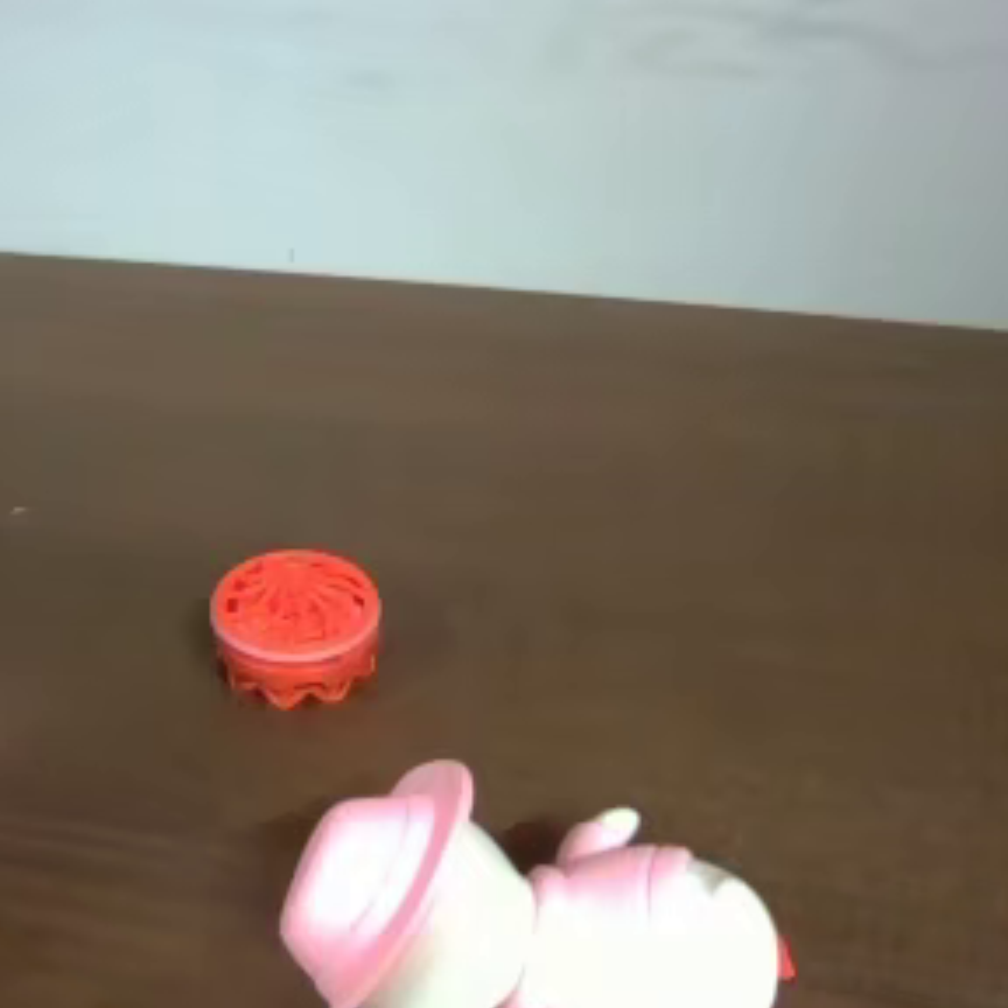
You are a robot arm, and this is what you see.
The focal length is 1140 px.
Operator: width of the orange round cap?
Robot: about 0.050 m
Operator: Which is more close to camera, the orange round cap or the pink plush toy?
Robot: the pink plush toy
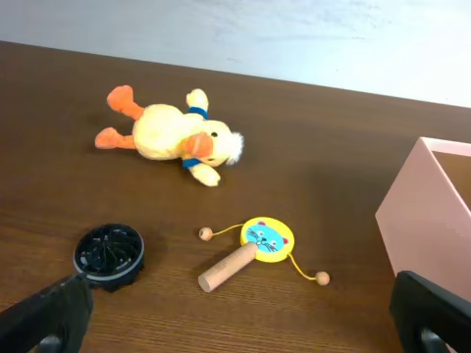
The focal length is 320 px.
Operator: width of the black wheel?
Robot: about 0.051 m
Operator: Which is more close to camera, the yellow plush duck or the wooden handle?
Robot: the wooden handle
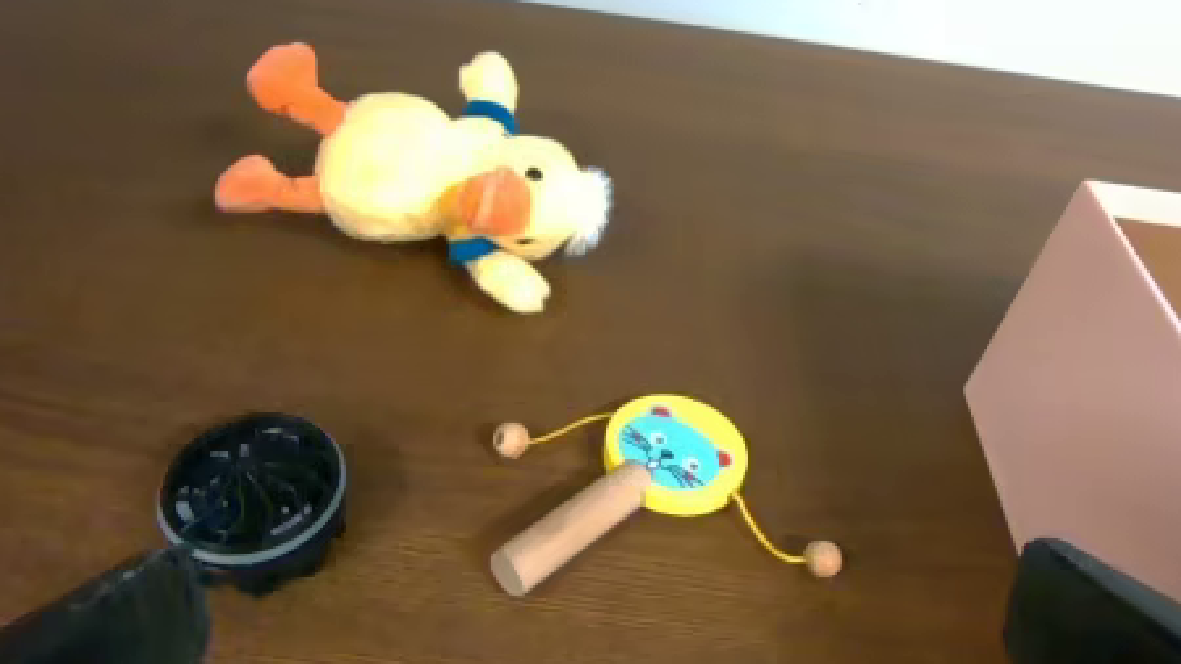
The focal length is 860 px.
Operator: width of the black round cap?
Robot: about 0.053 m
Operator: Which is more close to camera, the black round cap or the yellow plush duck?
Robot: the black round cap
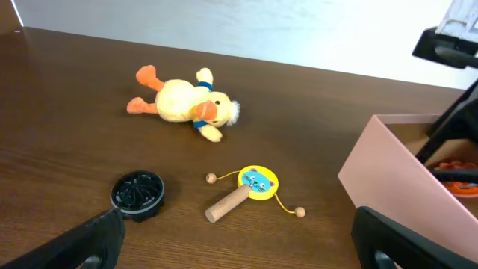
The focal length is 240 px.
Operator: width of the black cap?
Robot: about 0.053 m
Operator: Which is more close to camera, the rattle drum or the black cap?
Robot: the black cap
